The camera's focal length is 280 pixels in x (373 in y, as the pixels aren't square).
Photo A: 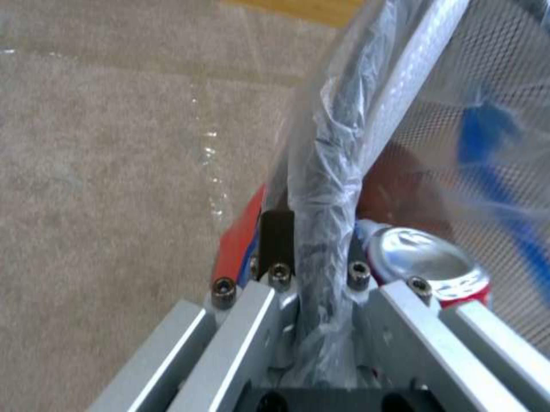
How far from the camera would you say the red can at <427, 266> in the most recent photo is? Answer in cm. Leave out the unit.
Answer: 15.2
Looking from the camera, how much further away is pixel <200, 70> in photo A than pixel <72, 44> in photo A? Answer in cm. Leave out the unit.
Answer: 11.4
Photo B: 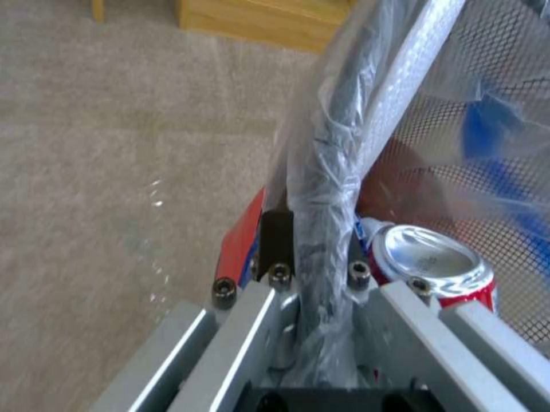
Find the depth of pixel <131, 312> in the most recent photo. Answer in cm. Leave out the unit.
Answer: 41.6
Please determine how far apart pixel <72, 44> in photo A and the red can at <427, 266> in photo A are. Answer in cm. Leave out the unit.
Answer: 70.7
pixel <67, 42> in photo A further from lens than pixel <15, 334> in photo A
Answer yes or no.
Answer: yes
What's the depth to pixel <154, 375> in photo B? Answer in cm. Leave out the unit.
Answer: 6.8
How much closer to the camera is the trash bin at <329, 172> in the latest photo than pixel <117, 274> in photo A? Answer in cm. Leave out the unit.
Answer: 32.7
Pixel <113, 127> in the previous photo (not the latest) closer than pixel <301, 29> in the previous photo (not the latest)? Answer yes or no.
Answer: yes
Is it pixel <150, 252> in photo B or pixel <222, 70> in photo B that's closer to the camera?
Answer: pixel <150, 252> in photo B
